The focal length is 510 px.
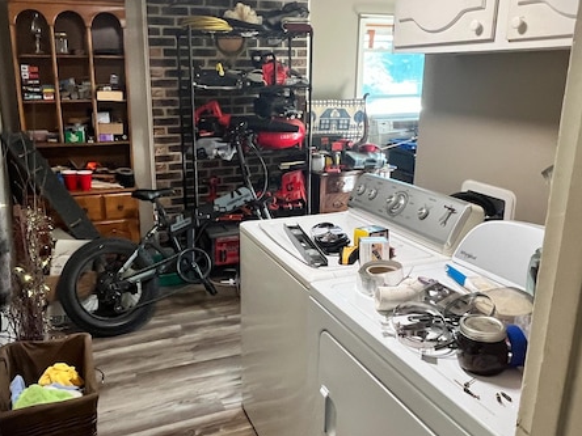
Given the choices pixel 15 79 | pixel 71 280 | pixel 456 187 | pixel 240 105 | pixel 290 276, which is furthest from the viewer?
pixel 240 105

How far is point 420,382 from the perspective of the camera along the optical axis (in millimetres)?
1072

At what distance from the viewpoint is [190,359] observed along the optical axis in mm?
2775

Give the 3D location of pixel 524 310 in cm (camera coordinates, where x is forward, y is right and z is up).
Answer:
(118, 52, -21)

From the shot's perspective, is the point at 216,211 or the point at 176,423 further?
the point at 216,211

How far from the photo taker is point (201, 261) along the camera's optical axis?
3553 mm

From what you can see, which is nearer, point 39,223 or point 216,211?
point 39,223

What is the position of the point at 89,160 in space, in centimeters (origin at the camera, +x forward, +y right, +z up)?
(384, -157, 45)

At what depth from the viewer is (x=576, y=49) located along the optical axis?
1.76ft

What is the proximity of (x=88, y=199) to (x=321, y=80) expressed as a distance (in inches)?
97.7

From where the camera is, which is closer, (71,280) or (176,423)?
(176,423)

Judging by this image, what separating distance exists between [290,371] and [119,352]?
1.45 metres

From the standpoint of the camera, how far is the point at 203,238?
3.69 metres

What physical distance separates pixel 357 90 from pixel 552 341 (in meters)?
4.72

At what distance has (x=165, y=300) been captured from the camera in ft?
11.4

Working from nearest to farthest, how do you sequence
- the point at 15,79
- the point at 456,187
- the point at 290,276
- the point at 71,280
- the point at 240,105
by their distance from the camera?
the point at 290,276
the point at 456,187
the point at 71,280
the point at 15,79
the point at 240,105

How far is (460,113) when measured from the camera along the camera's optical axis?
2.14 meters

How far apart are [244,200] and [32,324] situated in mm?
1820

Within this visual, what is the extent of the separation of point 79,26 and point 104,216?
140 cm

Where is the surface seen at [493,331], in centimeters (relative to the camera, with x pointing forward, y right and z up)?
(106, 41, -23)

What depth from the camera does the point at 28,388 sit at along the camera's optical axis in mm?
1746

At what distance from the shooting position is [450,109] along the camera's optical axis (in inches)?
86.7

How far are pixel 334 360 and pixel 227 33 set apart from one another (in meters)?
2.97
